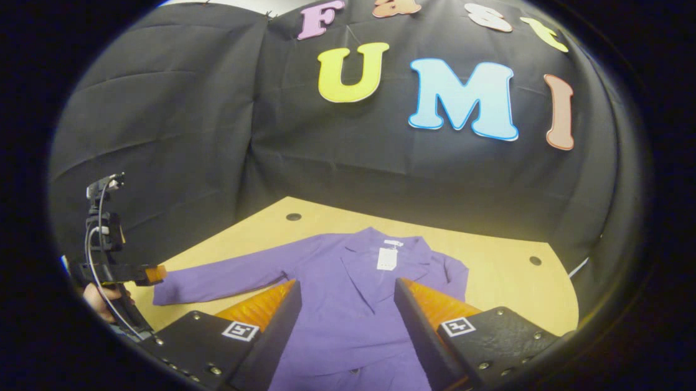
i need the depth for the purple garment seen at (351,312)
30.1 centimeters
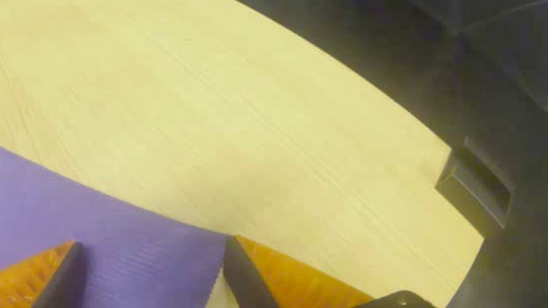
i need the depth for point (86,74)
18.6 centimeters
